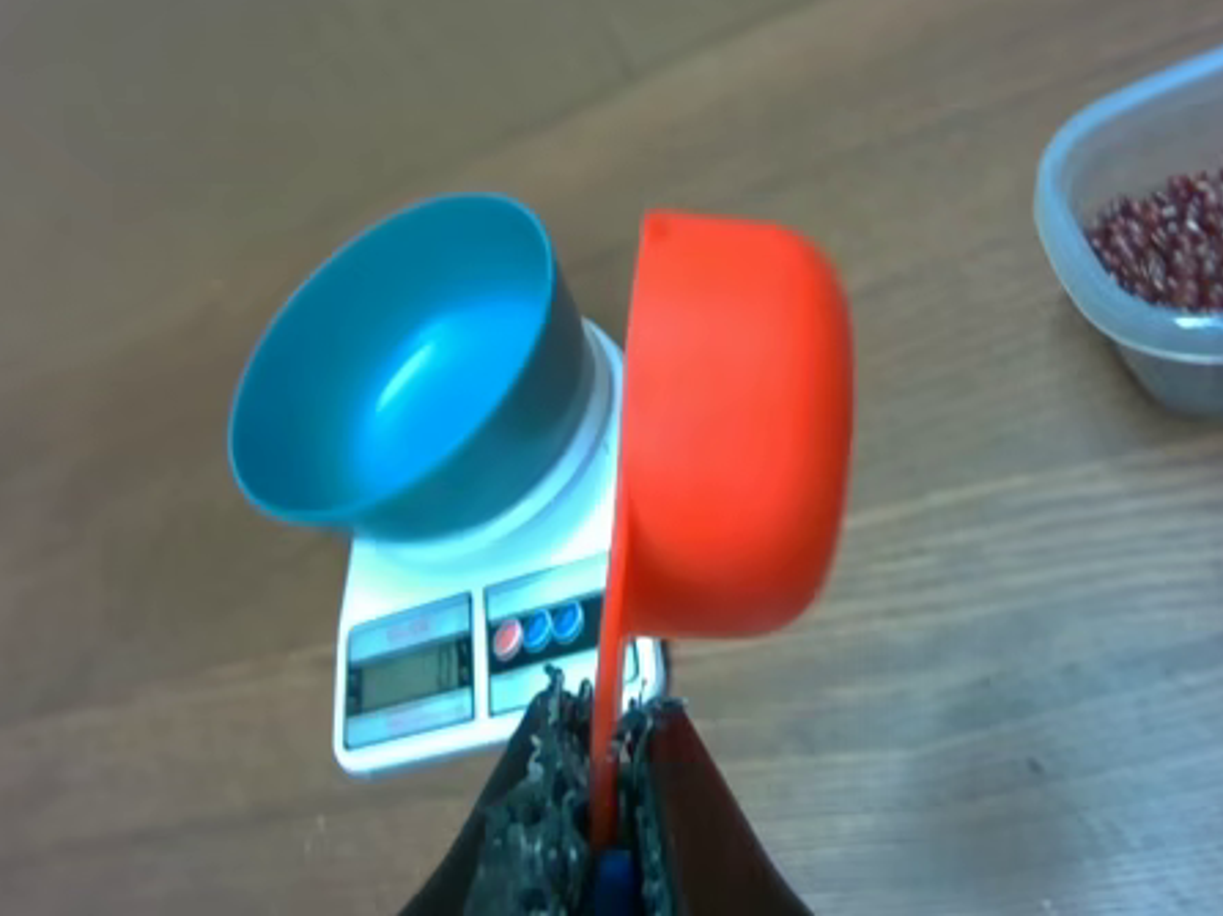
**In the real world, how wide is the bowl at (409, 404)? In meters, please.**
0.165m

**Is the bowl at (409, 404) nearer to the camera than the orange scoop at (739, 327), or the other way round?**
the orange scoop

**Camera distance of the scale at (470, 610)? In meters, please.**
0.383m

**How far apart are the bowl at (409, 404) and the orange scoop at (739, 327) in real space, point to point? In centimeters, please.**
37.2cm

